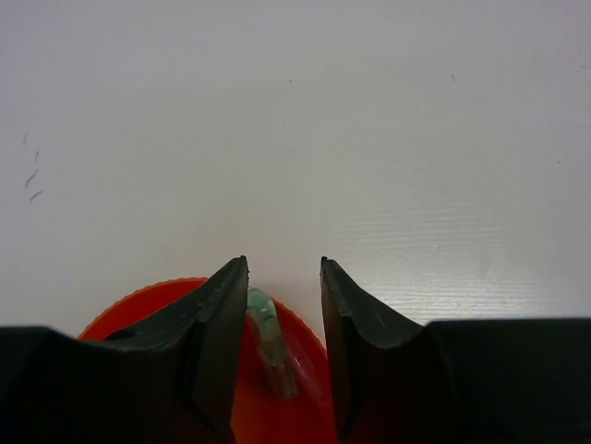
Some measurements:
teleop check: sideways distance from claw to the orange organiser at column 129, row 310? Round it.
Left by 0.08m

Give me the range from the camera to the orange organiser at column 129, row 310. Round it.
0.19m

